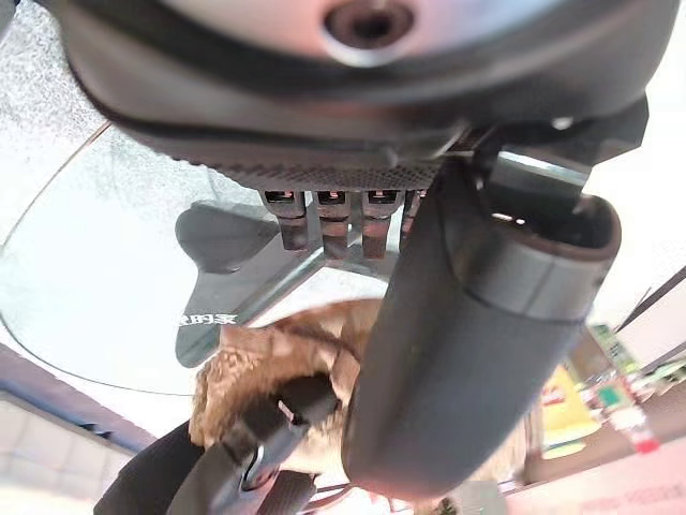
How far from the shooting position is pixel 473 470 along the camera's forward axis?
0.282 feet

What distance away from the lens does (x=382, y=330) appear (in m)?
0.081

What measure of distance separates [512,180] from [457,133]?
13mm

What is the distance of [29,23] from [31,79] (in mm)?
91

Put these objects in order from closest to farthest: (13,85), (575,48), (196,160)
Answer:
(575,48) < (196,160) < (13,85)

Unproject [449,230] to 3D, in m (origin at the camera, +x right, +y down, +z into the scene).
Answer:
(0.017, -0.008, 0.061)

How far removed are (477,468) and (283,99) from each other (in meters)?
0.095

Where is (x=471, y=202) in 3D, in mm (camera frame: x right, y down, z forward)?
(20, -13, 59)

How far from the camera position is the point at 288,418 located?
0.162 metres

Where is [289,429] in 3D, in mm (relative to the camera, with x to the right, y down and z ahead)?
(-34, 77, 160)

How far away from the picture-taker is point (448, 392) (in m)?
0.070

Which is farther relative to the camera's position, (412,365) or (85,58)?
(412,365)

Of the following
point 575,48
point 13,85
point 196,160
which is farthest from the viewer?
point 13,85

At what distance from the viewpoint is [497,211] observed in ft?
0.202

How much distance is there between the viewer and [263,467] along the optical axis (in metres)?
0.152

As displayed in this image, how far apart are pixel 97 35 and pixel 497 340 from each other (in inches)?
3.01

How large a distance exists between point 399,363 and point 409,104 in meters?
0.053

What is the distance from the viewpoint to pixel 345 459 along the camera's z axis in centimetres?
10.3

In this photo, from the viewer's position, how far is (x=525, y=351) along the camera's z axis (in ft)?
0.201

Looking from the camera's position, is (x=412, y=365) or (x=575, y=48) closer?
(x=575, y=48)

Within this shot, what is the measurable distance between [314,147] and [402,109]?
0.057 feet

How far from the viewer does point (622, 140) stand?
0.053 m

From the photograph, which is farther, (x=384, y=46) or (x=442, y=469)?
(x=442, y=469)
